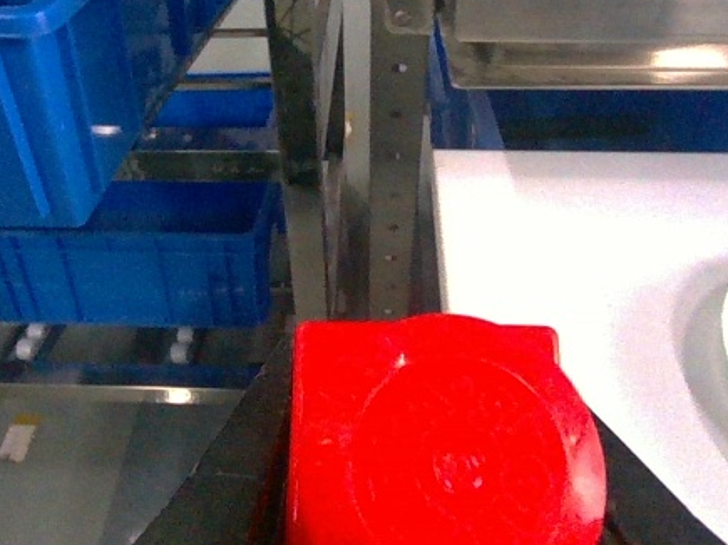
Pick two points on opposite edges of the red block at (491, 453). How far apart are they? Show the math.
Real size: about 3.2 cm
Edge pixels: (290, 453), (603, 453)
Size in the image = 603 - 290 = 313 px
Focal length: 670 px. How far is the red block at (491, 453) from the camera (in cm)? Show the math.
Distance from the camera = focal length * real size / size in the image = 670 * 3.2 / 313 = 6.8 cm
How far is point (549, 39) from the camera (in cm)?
40.9
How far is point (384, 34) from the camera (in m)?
0.549
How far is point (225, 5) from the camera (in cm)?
95.2
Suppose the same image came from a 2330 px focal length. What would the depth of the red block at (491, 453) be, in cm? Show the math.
Distance from the camera = focal length * real size / size in the image = 2330 * 3.2 / 313 = 23.8 cm
